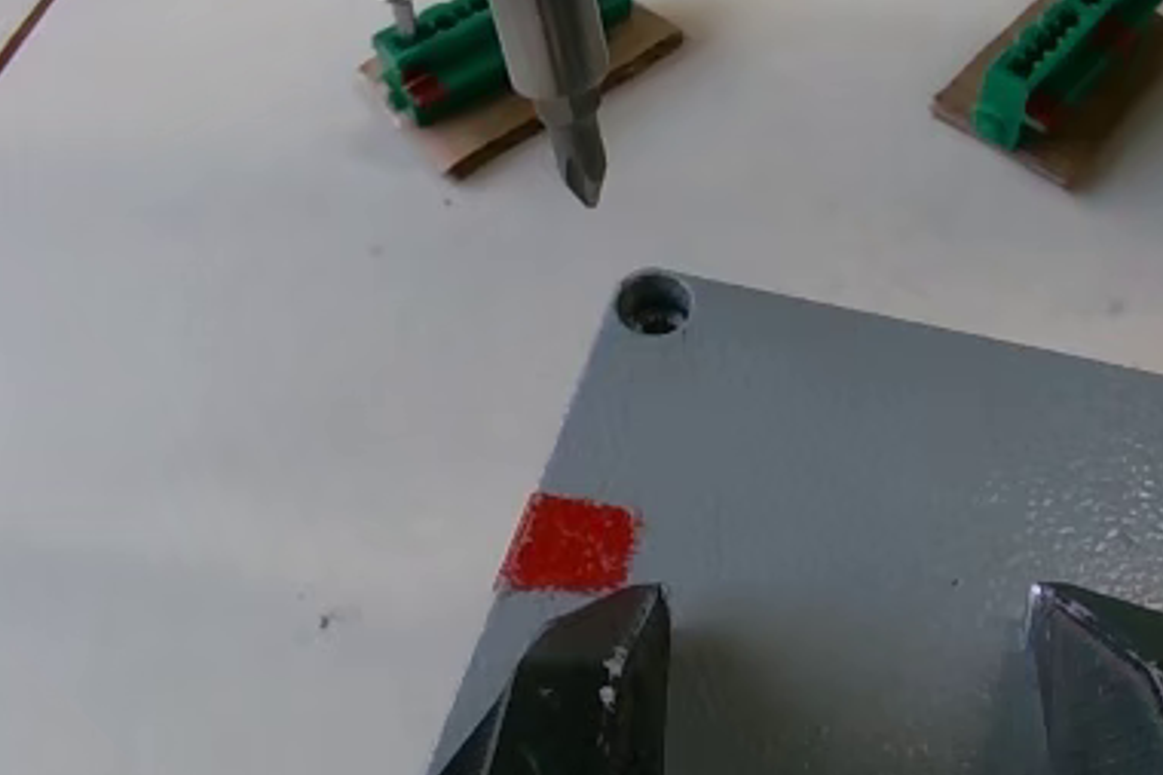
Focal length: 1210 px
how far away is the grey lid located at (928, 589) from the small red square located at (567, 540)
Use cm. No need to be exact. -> It's about 3 cm.
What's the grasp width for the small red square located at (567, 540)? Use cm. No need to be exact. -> Best guess: 1 cm.
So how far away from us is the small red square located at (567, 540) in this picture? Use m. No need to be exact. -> The camera is 0.11 m from the small red square located at (567, 540).
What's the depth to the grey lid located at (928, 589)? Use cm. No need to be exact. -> Somewhere near 10 cm.
